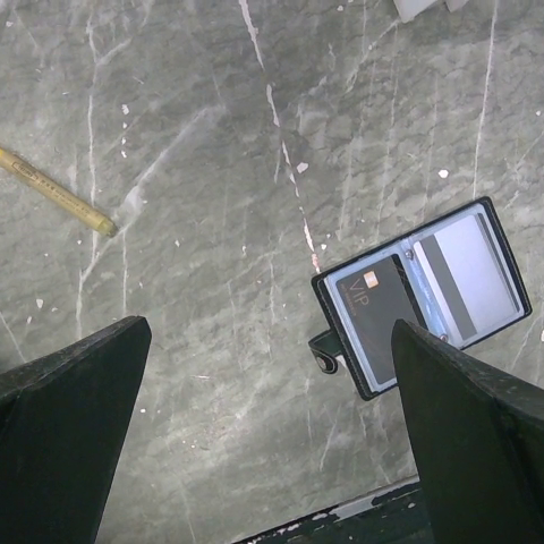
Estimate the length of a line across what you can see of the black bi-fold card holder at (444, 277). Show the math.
Actual span ≈ 17.4 cm
Opposite edges: (313, 352), (511, 253)
Apparent span = √((511 - 313)² + (352 - 253)²) = 221 px
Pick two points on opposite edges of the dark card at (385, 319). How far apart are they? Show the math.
Actual span ≈ 5.1 cm
Opposite edges: (356, 331), (417, 306)
Apparent span = √((417 - 356)² + (331 - 306)²) = 66 px
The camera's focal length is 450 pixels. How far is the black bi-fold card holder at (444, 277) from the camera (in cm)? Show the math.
Depth = focal length × actual span / apparent span = 450 × 17.4 / 221 = 35.4 cm
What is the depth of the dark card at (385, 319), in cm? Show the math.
Depth = focal length × actual span / apparent span = 450 × 5.1 / 66 = 34.8 cm
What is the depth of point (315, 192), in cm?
32.8
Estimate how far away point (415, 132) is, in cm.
34.0
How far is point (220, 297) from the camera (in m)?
0.32
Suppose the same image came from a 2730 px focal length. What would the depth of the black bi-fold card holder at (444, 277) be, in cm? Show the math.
Depth = focal length × actual span / apparent span = 2730 × 17.4 / 221 = 214.9 cm
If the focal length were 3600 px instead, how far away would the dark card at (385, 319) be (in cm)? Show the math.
Depth = focal length × actual span / apparent span = 3600 × 5.1 / 66 = 278.2 cm
